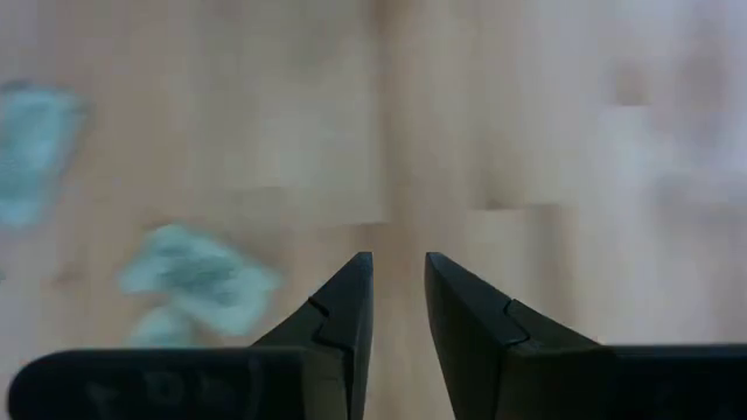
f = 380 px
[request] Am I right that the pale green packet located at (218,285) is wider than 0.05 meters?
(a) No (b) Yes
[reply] (a) No
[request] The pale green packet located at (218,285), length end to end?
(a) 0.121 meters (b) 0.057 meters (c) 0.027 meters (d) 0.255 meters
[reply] (b) 0.057 meters
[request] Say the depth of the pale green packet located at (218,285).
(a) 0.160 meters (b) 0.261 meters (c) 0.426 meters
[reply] (a) 0.160 meters
